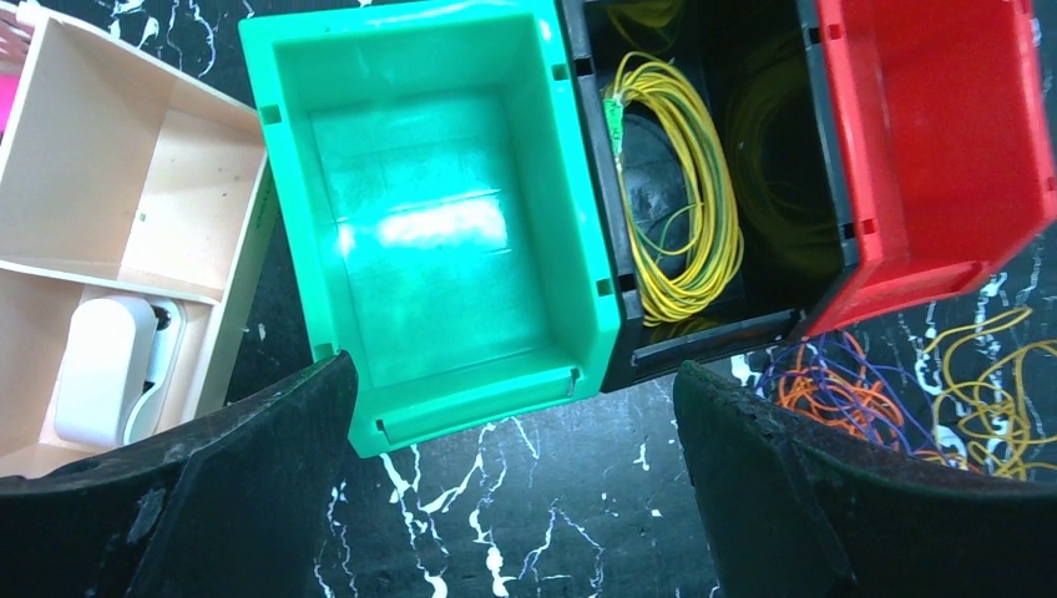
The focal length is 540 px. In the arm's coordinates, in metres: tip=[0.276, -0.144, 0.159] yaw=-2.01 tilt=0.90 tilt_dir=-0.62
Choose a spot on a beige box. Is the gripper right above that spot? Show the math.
Beige box: at (141, 206)
Spot straight below the gripper: (456, 338)
Gap right in the image ~ -0.151 m
Gap up in the image ~ 0.065 m
Image right, in the arm's axes = (cos(yaw), sin(yaw)) = (cos(-2.01), sin(-2.01)) = (-0.425, -0.905)
Image up, in the arm's axes = (-sin(yaw), cos(yaw)) = (0.905, -0.425)
Move = gap right * image right + gap up * image up = -0.151 * (-0.425, -0.905) + 0.065 * (0.905, -0.425) = (0.123, 0.109) m
New position = tip + move = (0.276, -0.144) + (0.123, 0.109) = (0.399, -0.035) m
Length of the move = sqrt(0.123**2 + 0.109**2) = 0.164 m
Lined up (within 0.02 m)? 0.164 >= 0.02, so no
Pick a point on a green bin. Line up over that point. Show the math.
Green bin: at (416, 100)
Spot straight below the gripper: (456, 338)
Gap right in the image ~ -0.022 m
Gap up in the image ~ 0.124 m
Image right, in the arm's axes = (cos(yaw), sin(yaw)) = (cos(-2.01), sin(-2.01)) = (-0.425, -0.905)
Image up, in the arm's axes = (-sin(yaw), cos(yaw)) = (0.905, -0.425)
Move = gap right * image right + gap up * image up = -0.022 * (-0.425, -0.905) + 0.124 * (0.905, -0.425) = (0.122, -0.033) m
New position = tip + move = (0.276, -0.144) + (0.122, -0.033) = (0.398, -0.177) m
Length of the move = sqrt(0.122**2 + (-0.033)**2) = 0.126 m
Lined up already (within 0.02 m)? 0.126 >= 0.02, so no
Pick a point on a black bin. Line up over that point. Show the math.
Black bin: at (743, 49)
Spot straight below the gripper: (456, 338)
Gap right in the image ~ 0.143 m
Gap up in the image ~ 0.150 m
Image right, in the arm's axes = (cos(yaw), sin(yaw)) = (cos(-2.01), sin(-2.01)) = (-0.425, -0.905)
Image up, in the arm's axes = (-sin(yaw), cos(yaw)) = (0.905, -0.425)
Move = gap right * image right + gap up * image up = 0.143 * (-0.425, -0.905) + 0.150 * (0.905, -0.425) = (0.075, -0.193) m
New position = tip + move = (0.276, -0.144) + (0.075, -0.193) = (0.351, -0.337) m
Length of the move = sqrt(0.075**2 + (-0.193)**2) = 0.207 m
Lined up already (within 0.02 m)? 0.207 >= 0.02, so no
